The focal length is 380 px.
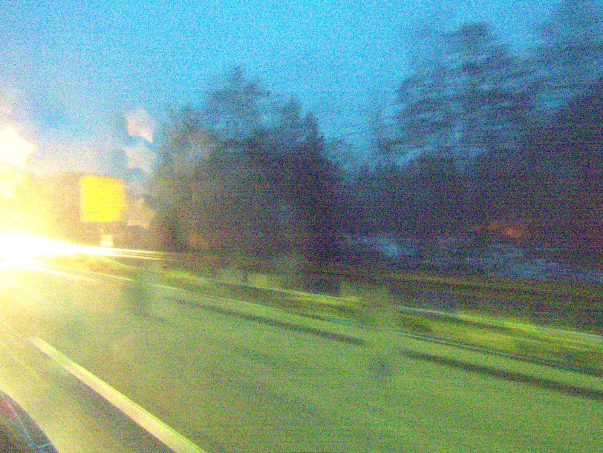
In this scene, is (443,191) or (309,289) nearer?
(443,191)

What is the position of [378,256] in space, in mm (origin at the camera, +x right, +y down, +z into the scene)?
(15204, 5789, 73401)

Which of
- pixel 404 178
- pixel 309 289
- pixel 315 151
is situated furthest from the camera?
pixel 315 151

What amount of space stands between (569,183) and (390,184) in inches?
659

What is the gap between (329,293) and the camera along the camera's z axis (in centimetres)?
4693

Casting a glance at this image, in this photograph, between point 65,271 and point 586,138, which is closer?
point 65,271

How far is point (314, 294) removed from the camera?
41.7 metres

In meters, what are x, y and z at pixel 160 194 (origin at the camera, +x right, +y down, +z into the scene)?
(-21.69, -4.77, 58.71)

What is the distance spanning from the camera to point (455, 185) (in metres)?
33.2

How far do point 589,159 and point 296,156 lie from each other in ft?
79.9

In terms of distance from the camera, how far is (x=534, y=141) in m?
22.2

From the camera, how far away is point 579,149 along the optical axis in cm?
2301

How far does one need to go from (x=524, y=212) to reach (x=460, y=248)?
10.4m

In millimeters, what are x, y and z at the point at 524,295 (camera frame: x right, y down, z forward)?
(2910, 869, 4827)

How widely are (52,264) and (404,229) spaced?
26.9 m

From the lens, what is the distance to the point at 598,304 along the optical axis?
4.27 meters

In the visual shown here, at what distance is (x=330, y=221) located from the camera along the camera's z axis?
6777 cm

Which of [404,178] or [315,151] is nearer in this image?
[404,178]

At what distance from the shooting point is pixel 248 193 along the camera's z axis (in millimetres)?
36092

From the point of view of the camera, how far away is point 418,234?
39.0 metres

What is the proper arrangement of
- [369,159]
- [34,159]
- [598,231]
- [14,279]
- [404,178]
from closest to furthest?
[14,279], [34,159], [598,231], [404,178], [369,159]

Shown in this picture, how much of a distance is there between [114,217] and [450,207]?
90.3ft

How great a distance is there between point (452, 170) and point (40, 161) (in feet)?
97.6
